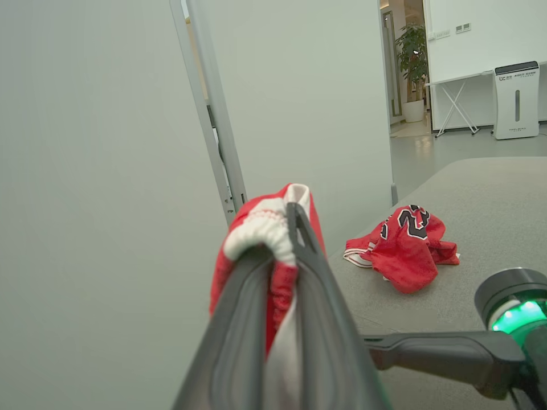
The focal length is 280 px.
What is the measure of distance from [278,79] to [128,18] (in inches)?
16.18

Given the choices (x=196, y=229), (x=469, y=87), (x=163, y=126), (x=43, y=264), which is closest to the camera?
(x=43, y=264)

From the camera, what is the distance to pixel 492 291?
152mm

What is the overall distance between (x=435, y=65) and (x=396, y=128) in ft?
3.849

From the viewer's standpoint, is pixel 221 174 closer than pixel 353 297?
No

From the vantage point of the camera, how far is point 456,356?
0.379 feet

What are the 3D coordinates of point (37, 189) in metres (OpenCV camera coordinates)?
(-0.388, -0.025, 0.447)

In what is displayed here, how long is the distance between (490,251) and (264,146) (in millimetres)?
571

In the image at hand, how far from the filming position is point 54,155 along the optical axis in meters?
0.458

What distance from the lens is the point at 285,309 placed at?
0.231 feet

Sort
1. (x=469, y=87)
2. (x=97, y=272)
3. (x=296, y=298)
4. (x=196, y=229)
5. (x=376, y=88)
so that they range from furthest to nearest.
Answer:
(x=469, y=87), (x=376, y=88), (x=196, y=229), (x=97, y=272), (x=296, y=298)

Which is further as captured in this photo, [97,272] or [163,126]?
[163,126]

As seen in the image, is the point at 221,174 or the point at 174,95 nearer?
the point at 174,95

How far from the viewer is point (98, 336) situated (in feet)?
1.741

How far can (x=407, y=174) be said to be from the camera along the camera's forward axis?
8.139 ft

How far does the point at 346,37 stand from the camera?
3.330 ft

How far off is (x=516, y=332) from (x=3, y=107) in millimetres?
630

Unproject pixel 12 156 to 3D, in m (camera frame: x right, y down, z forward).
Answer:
(-0.408, -0.076, 0.419)

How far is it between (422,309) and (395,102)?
4.735 m

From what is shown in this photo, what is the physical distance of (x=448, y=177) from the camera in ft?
2.992

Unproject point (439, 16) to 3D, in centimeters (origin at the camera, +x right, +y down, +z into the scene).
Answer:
(187.6, -213.2, 300.4)

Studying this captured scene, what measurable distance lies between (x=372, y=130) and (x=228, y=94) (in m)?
0.759

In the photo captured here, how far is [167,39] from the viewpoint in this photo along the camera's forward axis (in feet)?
1.868
